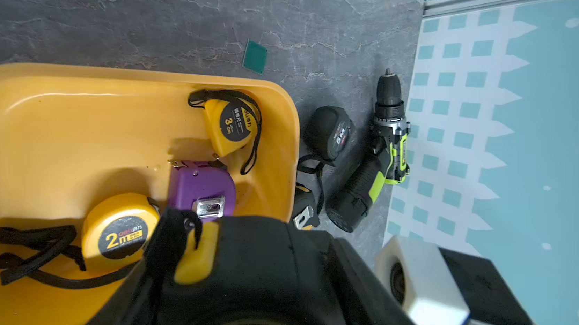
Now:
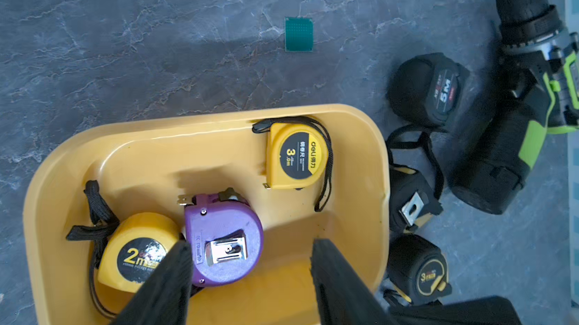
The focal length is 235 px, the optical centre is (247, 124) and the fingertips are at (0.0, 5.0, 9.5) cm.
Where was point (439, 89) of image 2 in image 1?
[337, 134]
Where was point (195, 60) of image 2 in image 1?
[162, 43]
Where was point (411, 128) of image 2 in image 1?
[313, 157]
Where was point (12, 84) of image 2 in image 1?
out of view
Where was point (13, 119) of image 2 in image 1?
out of view
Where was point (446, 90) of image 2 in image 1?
[341, 136]
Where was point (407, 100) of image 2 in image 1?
[316, 135]
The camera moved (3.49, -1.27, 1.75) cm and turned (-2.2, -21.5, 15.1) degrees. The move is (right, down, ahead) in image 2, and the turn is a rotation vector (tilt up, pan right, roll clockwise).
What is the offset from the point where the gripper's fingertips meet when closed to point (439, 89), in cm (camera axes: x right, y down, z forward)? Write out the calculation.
Same point in image 1: (337, 134)
Lens distortion: small
Without the rotation = (337, 134) rotated by (2.2, 21.5, -15.1) degrees = (459, 83)
Disparity in x = 459 - 439 = 20 px
Pixels from centre = 459 - 247 = 212 px
Depth = (focal length * move right - pixels from centre * move ahead) / disparity = (235 * 3.49 - 212 * 1.75) / 20 = (820.15 - 371) / 20 = 449.15 / 20 = 22.5 cm
Right of the camera ~ 18.5 cm
Down from the camera ~ -3.1 cm
Offset = (right, down, depth) - fingertips = (18.5, -3.1, 22.5) - (0.0, 5.0, 9.5) = (18.5, -8.1, 13.0) cm
If I closed now, would that point be between the fingertips? no
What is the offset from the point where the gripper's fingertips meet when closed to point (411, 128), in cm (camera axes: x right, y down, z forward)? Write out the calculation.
Same point in image 1: (313, 157)
Lens distortion: small
Without the rotation = (313, 157) rotated by (2.2, 21.5, -15.1) degrees = (431, 118)
Disparity in x = 431 - 411 = 20 px
Pixels from centre = 431 - 247 = 184 px
Depth = (focal length * move right - pixels from centre * move ahead) / disparity = (235 * 3.49 - 184 * 1.75) / 20 = (820.15 - 322) / 20 = 498.15 / 20 = 24.9 cm
Right of the camera = (x - centre x) * depth / focal length = (411 - 247) * 24.9 / 235 = 17.4 cm
Down from the camera = (y - centre y) * depth / focal length = (128 - 124) * 24.9 / 235 = 0.4 cm
Offset = (right, down, depth) - fingertips = (17.4, 0.4, 24.9) - (0.0, 5.0, 9.5) = (17.4, -4.6, 15.4) cm
If I closed now, would that point be between the fingertips? no
